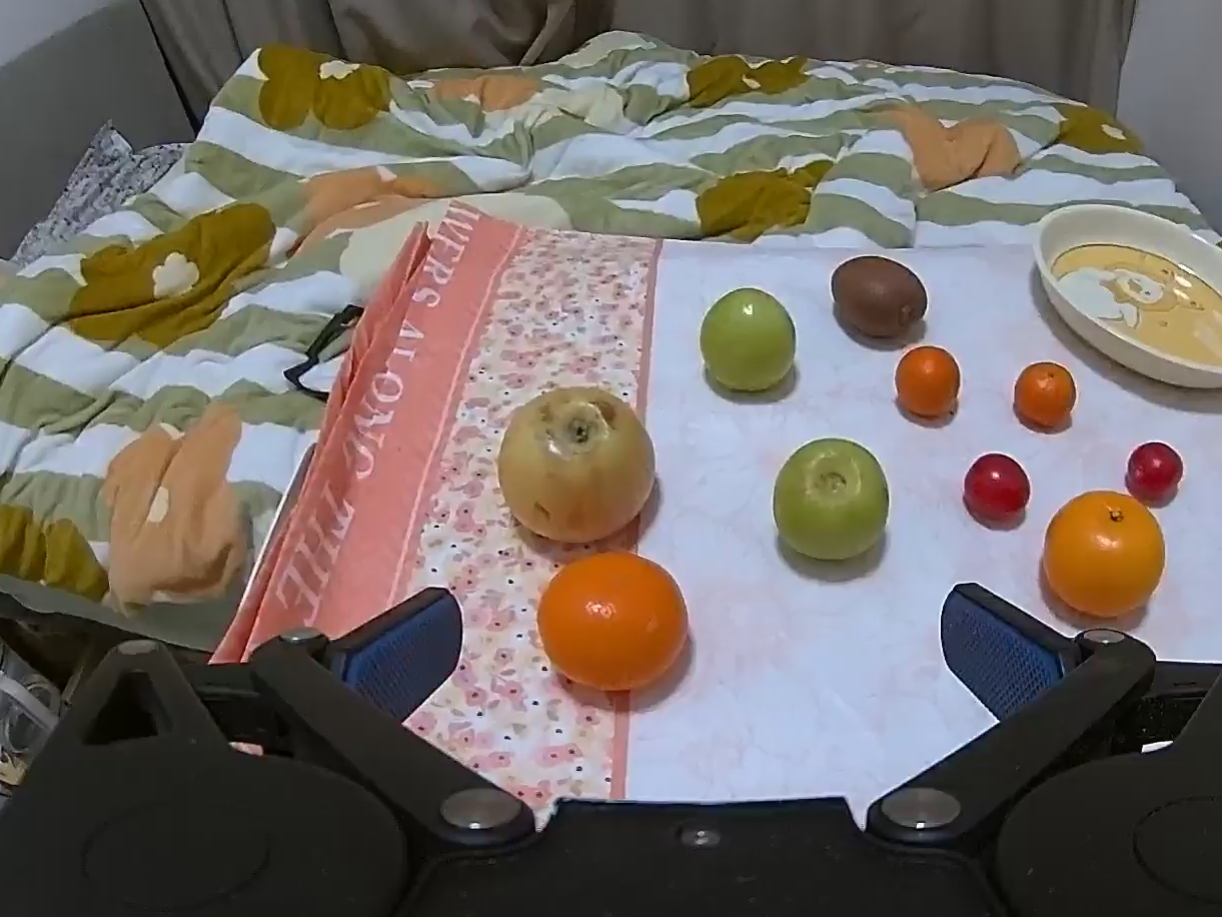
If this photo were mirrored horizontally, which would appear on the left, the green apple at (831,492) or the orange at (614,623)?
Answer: The green apple.
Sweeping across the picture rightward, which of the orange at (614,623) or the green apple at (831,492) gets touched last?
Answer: The green apple.
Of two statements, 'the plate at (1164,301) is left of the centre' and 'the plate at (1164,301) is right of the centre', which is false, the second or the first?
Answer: The first.
